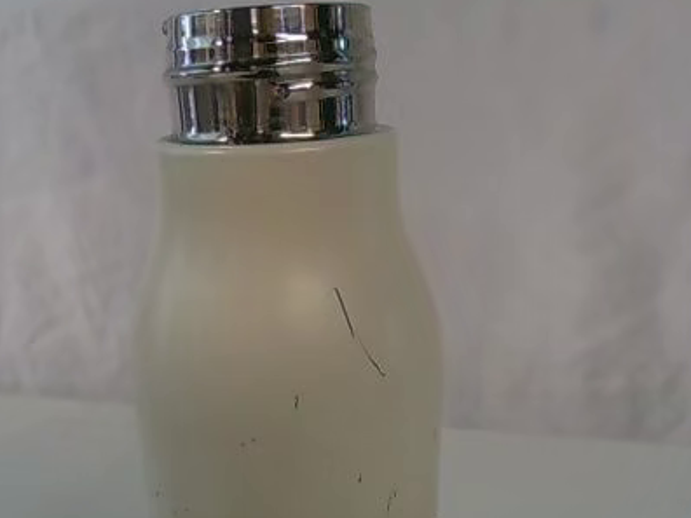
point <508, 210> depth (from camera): 49.6 centimetres
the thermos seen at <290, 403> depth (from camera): 12.3 centimetres
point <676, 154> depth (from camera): 47.9 centimetres
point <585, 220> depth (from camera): 49.2 centimetres
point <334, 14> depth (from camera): 12.1 centimetres
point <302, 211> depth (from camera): 12.1 centimetres
